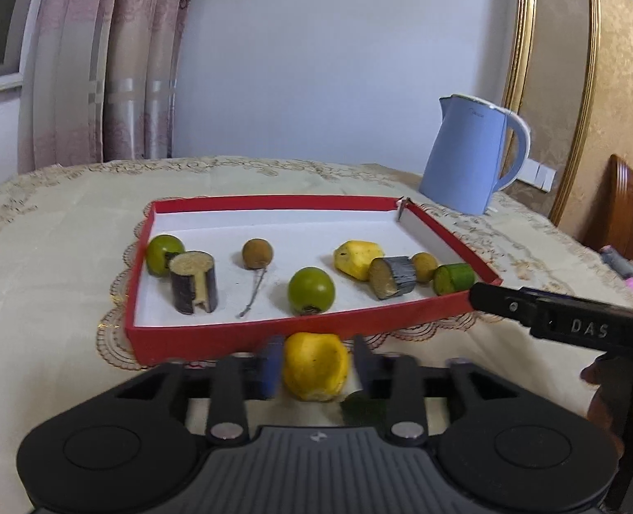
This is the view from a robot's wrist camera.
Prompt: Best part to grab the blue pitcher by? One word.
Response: Handle

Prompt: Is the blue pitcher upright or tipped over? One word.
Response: Upright

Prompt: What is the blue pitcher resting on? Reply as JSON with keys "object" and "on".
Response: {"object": "blue pitcher", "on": "table"}

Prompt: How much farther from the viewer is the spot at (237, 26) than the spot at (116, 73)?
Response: about 32.2cm

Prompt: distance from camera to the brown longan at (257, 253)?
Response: about 25.3cm

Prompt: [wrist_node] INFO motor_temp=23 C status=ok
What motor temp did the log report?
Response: The log reported a motor temp of 23 C.

